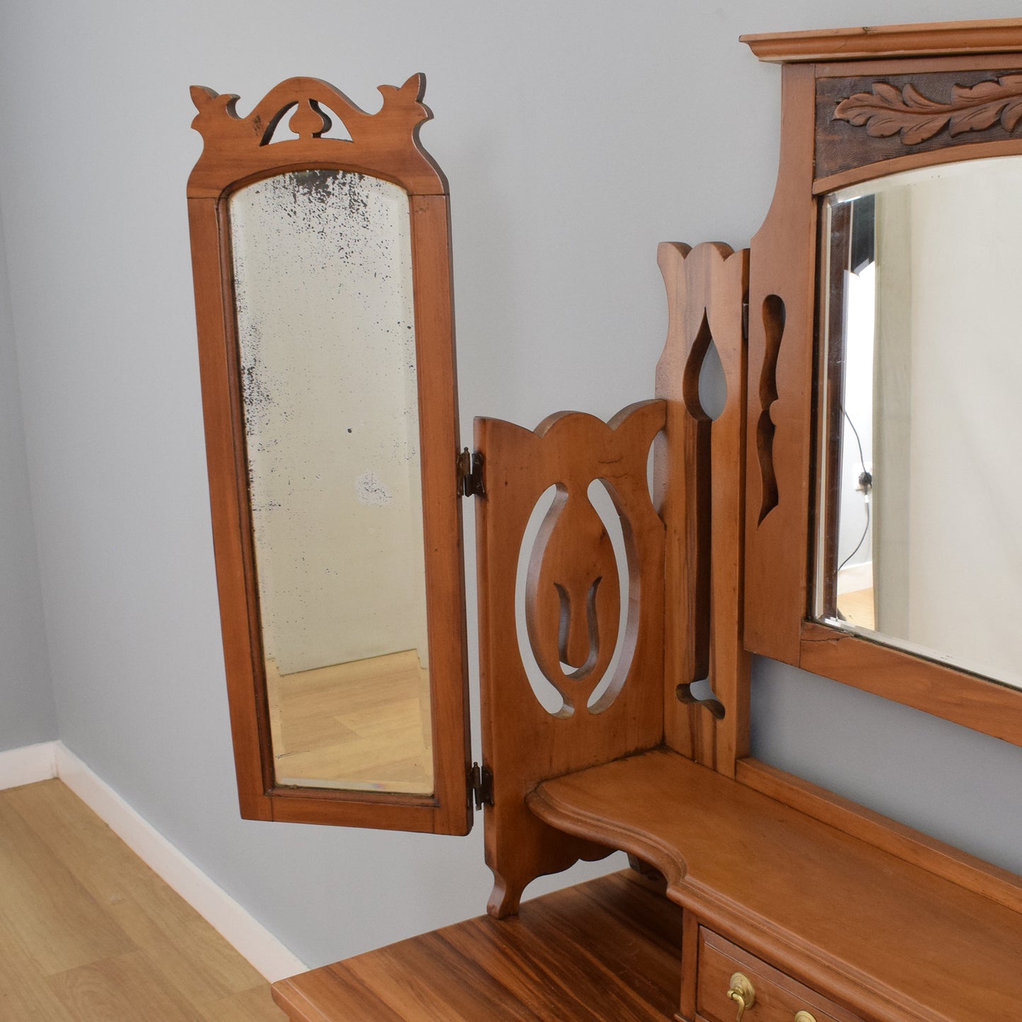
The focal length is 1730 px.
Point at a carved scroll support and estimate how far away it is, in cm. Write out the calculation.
Position in the image: (703, 504)
Opposite edges: (699, 246), (711, 766)
Span in the image = √((711 - 699)² + (766 - 246)²) = 520 px
True span ≈ 49.0 cm
Distance = focal length × true span / span in the image = 1730 × 49.0 / 520 = 163.0 cm
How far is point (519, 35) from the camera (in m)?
1.811
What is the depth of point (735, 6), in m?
1.570
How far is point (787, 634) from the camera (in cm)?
156.6
